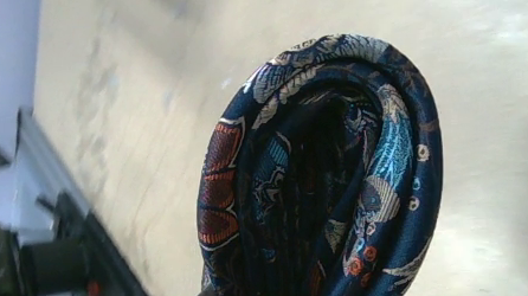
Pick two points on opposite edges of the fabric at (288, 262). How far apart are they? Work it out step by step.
Actual size ≈ 4.1 cm
Edges: (205, 262), (420, 262)
Size in the image = 420 − 205 = 215 px
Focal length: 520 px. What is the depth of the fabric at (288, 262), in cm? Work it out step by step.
Depth = focal length × actual size ÷ size in the image = 520 × 4.1 ÷ 215 = 9.9 cm
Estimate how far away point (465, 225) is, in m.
0.23
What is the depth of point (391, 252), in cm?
9.3
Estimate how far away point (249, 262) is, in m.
0.10
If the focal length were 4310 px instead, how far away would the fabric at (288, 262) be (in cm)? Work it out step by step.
Depth = focal length × actual size ÷ size in the image = 4310 × 4.1 ÷ 215 = 82.2 cm
